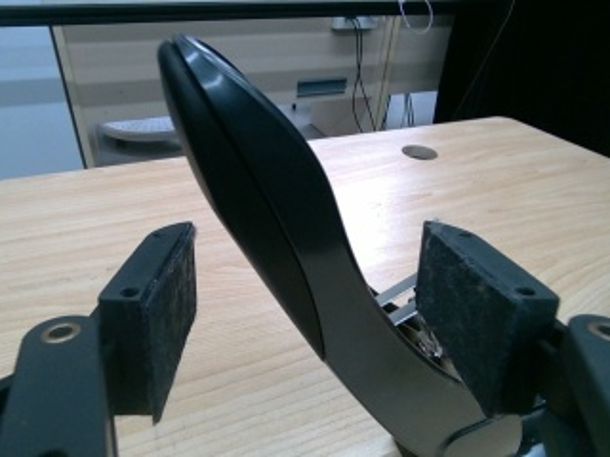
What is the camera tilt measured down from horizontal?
roughly 34°
